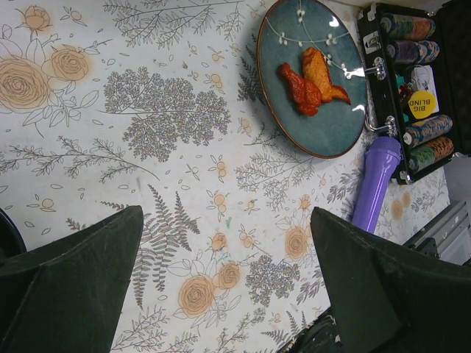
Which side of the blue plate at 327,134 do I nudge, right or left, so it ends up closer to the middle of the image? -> right
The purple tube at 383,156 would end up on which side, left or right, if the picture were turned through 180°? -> left
